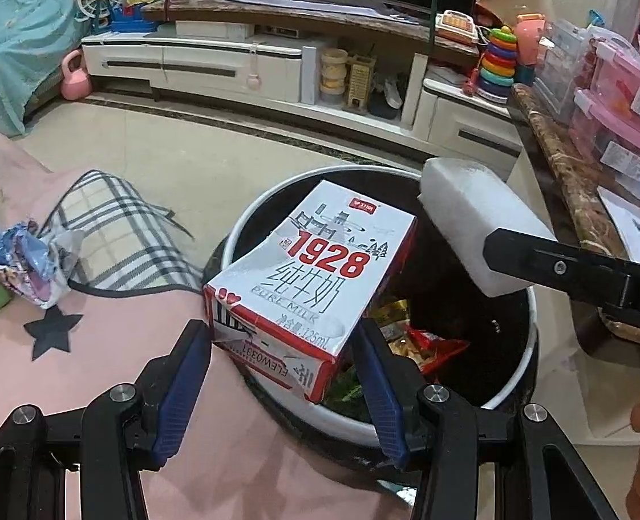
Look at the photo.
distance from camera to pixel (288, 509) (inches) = 5.4
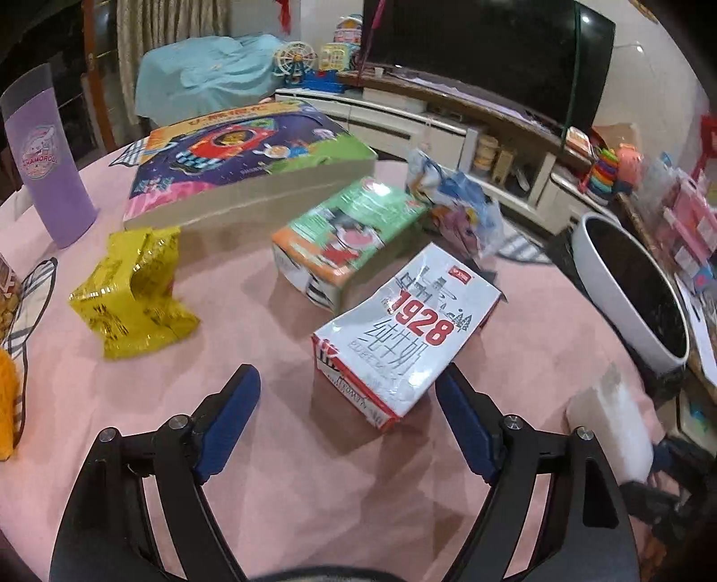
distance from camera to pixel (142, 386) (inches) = 4.2
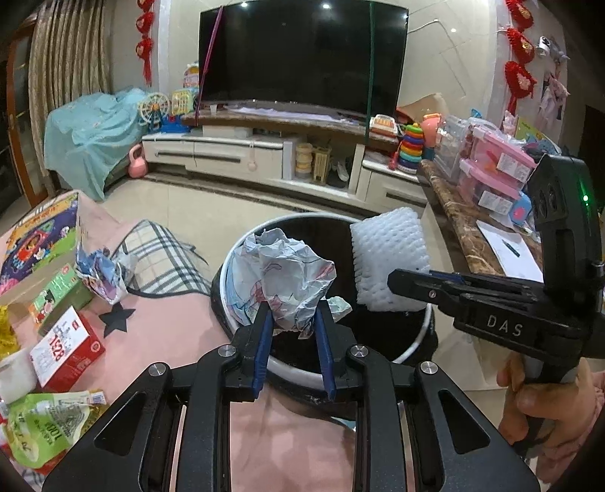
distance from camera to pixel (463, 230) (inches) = 15.3
